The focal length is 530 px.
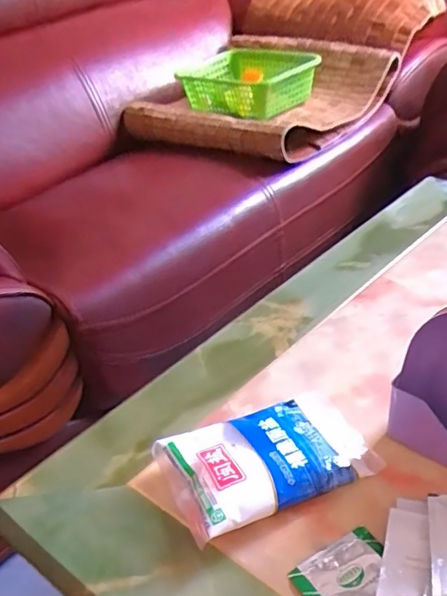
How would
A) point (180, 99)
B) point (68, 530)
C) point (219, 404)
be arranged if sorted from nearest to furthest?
point (68, 530), point (219, 404), point (180, 99)

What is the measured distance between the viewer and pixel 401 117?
1527mm

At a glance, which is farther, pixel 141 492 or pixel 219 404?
pixel 219 404

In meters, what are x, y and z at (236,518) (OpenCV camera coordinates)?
(0.010, 0.169, 0.379)

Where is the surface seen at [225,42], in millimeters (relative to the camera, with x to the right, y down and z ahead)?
(18, -623, 1701)

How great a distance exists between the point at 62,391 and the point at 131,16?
3.630 feet

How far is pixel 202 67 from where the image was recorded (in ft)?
5.498

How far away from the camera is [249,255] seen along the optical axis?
1.139 meters

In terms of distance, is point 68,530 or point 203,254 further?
point 203,254

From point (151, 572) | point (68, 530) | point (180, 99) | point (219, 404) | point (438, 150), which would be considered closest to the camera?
point (151, 572)

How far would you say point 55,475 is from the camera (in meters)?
0.478

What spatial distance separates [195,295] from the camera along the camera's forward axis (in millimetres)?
1041

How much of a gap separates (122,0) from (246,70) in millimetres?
379

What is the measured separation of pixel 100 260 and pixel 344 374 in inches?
23.23

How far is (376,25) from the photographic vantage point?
1.476 metres

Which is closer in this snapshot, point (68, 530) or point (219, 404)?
point (68, 530)

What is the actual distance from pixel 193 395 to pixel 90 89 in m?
1.038

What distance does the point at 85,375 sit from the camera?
3.047ft

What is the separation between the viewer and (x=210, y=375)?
56.8 cm

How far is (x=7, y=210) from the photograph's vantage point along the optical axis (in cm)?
129.5

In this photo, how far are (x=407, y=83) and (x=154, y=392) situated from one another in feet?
4.030

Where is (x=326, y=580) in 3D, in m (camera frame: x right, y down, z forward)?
(0.076, 0.206, 0.346)

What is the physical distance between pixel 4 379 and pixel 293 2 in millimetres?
1311
